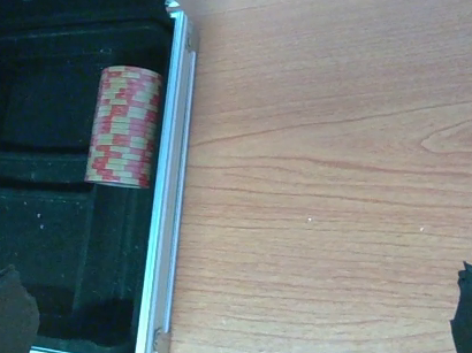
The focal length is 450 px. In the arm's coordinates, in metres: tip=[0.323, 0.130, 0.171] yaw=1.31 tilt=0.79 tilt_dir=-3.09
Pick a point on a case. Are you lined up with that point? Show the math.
Case: at (96, 260)
Going straight down, the gripper lands at: (330, 275)
Error right in the image ≈ -0.137 m
Error up in the image ≈ 0.007 m
Image right, in the arm's axes = (cos(yaw), sin(yaw)) = (cos(1.31), sin(1.31)) = (0.258, 0.966)
Image up, in the arm's axes = (-sin(yaw), cos(yaw)) = (-0.966, 0.258)
Move = error right × image right + error up × image up = -0.137 × (0.258, 0.966) + 0.007 × (-0.966, 0.258) = (-0.042, -0.131) m
Target = tip + move = (0.323, 0.130) + (-0.042, -0.131) = (0.281, -0.001) m
Length of the move = √((-0.042)² + (-0.131)²) = 0.138 m
Lined up (within 0.02 m)? 0.138 ≥ 0.02, so no
